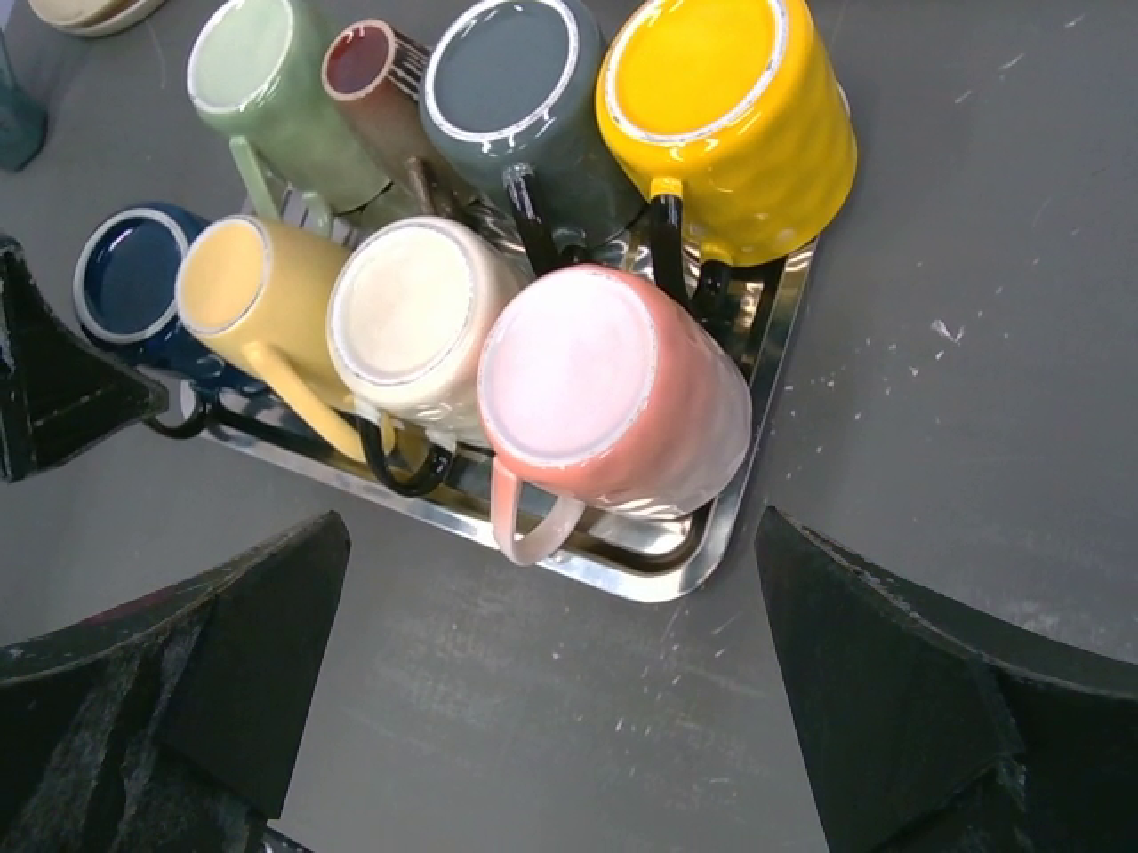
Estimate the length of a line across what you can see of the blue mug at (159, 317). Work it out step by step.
True size ~ 12.8 cm
Opposite edges: (123, 210), (198, 432)
Apparent size = sqrt((198 - 123)**2 + (432 - 210)**2) = 234 px
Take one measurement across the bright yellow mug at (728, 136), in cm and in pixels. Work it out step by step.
True size ~ 8.8 cm
Opposite edges: (630, 173), (843, 94)
Apparent size = sqrt((843 - 630)**2 + (173 - 94)**2) = 227 px
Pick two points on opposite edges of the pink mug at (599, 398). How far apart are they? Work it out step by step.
True size ~ 9.5 cm
Opposite edges: (488, 434), (727, 359)
Apparent size = sqrt((727 - 488)**2 + (434 - 359)**2) = 250 px
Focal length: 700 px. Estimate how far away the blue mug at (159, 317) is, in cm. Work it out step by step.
Distance from the camera = focal length * true size / apparent size = 700 * 12.8 / 234 = 38.3 cm
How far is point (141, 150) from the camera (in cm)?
50.8
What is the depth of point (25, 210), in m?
0.55
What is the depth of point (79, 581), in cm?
45.0
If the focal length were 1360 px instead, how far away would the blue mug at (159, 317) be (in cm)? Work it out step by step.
Distance from the camera = focal length * true size / apparent size = 1360 * 12.8 / 234 = 74.4 cm
